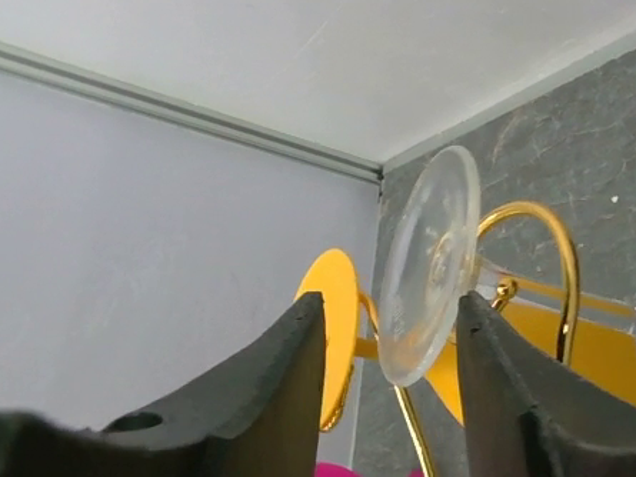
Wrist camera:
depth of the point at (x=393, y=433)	0.80 meters
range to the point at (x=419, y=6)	0.62 meters
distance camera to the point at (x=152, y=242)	0.91 meters
